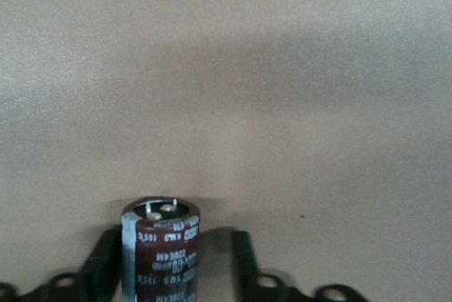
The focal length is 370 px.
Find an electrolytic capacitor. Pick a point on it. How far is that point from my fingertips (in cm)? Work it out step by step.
Where the fingertips would meet: at (174, 262), depth ≈ 16.4 cm
Electrolytic capacitor: at (160, 224), depth ≈ 12.9 cm
Ahead = object depth - fingertip depth = 12.9 - 16.4 = -3.5 cm
Right of the fingertips ≈ -0.3 cm
Down from the fingertips ≈ -2.7 cm
Straight-line distance = sqrt(ahead^2 + right^2 + down^2) = sqrt((-3.5)^2 + (-0.3)^2 + (-2.7)^2) = 4.4 cm
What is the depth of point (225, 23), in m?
0.147
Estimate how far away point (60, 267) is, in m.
0.159
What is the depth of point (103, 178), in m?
0.154
